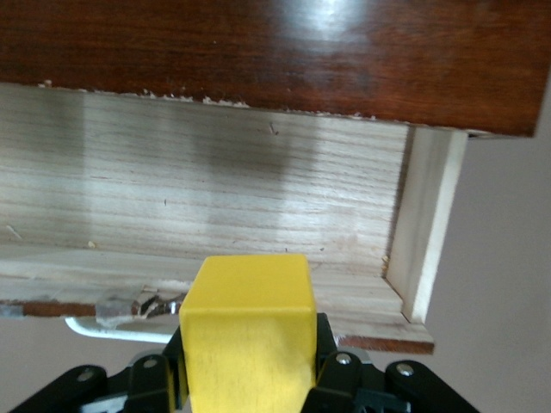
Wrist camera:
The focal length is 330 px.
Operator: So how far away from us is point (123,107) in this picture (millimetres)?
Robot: 230 mm
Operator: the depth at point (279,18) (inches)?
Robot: 5.6 in
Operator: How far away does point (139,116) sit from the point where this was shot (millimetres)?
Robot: 232 mm
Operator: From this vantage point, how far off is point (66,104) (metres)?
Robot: 0.228 m
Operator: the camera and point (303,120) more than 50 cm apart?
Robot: No
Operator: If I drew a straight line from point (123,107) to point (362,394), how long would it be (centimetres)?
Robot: 22.4 cm
